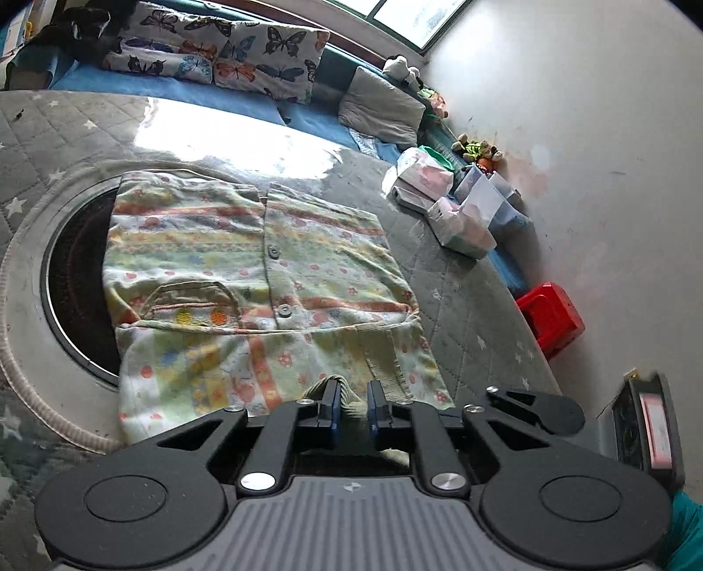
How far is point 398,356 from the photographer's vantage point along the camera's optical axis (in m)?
0.32

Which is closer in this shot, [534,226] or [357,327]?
[357,327]

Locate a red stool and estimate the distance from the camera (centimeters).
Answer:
(552, 319), 133.9 centimeters

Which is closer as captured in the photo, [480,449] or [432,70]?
[480,449]

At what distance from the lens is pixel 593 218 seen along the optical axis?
141.7cm

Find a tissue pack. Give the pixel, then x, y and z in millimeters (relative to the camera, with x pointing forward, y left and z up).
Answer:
(457, 211), at (536, -183, 172)

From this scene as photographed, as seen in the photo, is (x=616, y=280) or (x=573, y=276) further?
(x=573, y=276)

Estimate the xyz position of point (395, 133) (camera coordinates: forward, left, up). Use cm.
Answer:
(185.1, -26.9, 111.9)

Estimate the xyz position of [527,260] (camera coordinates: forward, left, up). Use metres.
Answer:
(1.774, -1.055, 0.299)

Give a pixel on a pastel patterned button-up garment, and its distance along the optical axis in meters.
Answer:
[264,272], 0.300 meters

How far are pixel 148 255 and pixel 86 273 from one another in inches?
2.33

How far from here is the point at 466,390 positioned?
360 mm

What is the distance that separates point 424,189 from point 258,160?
371mm

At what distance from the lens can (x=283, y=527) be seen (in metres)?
0.05

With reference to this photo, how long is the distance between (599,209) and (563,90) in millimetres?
868

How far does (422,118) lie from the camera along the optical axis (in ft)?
6.74

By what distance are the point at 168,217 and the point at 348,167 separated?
362mm

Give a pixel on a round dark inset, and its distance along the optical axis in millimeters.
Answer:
[75,281], 185 millimeters

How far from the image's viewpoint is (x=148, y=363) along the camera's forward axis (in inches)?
7.10

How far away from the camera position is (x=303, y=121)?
1420mm

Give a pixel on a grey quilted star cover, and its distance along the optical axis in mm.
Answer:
(475, 308), 493 mm

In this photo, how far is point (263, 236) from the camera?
32.5 cm
